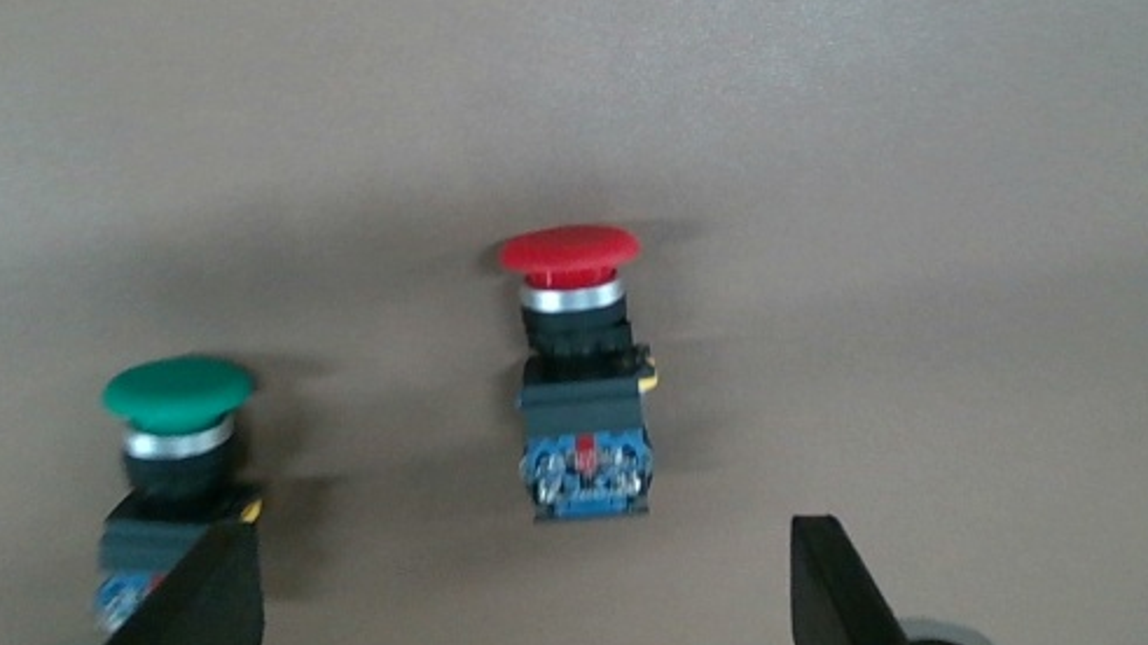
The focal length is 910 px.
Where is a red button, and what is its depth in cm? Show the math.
Location: (562, 255)
Opposite edges: (501, 257), (637, 257)
Apparent size = 637 - 501 = 136 px
Real size ~ 3.8 cm
Distance from the camera = focal length * real size / apparent size = 910 * 3.8 / 136 = 25.4 cm
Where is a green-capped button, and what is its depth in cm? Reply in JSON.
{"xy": [167, 396], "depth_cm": 25.1}
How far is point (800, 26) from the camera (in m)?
0.265
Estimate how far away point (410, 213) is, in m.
0.271
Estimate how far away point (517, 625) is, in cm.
28.5
